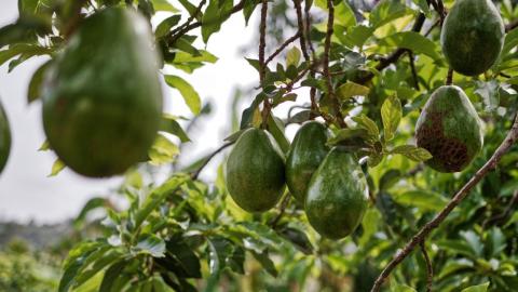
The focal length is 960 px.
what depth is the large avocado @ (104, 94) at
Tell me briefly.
77.5 cm from the camera.
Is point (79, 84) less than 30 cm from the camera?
no
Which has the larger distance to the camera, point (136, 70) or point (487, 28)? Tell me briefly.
Farther: point (487, 28)
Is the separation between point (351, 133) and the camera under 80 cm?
no
